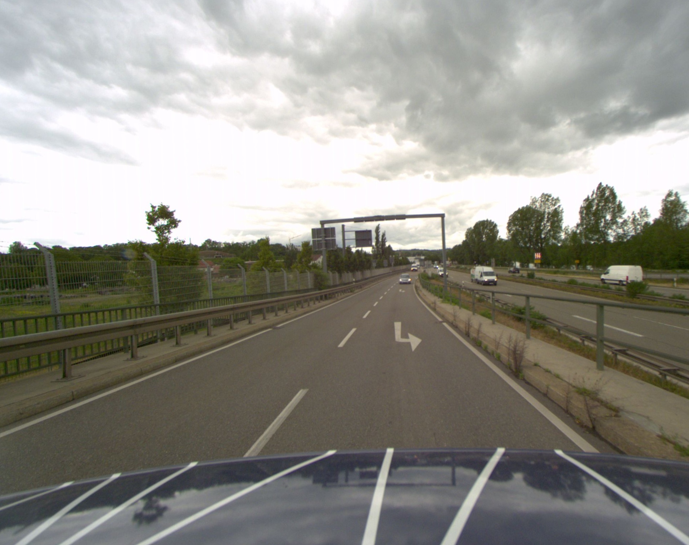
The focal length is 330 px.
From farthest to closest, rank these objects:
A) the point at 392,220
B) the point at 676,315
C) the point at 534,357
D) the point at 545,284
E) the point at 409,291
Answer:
the point at 545,284, the point at 409,291, the point at 392,220, the point at 676,315, the point at 534,357

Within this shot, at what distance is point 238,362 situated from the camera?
24.8ft

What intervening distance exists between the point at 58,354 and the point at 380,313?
40.6 ft

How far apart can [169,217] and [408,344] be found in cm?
919

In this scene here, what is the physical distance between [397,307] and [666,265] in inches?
2594

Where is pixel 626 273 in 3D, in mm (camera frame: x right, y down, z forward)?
(35349, 125, 36473)

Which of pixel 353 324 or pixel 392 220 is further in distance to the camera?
pixel 392 220

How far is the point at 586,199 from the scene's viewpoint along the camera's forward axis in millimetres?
72443

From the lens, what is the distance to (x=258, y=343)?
9898mm

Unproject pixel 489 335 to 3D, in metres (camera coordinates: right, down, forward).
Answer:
(3.82, 1.66, 8.11)

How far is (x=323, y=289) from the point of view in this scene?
2525 centimetres

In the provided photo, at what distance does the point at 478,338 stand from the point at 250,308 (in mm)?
8231

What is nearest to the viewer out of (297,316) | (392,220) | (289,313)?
(297,316)

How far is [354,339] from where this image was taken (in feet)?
31.0

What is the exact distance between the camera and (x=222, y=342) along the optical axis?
31.7ft

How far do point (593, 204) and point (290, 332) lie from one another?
7997 cm

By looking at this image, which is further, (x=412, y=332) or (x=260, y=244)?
(x=260, y=244)

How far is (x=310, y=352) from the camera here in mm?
8073

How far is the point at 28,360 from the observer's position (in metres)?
5.27

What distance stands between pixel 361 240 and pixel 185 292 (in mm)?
36628

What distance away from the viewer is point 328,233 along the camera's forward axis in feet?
103

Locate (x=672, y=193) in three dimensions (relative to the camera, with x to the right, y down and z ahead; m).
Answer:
(59.15, -14.29, 51.86)
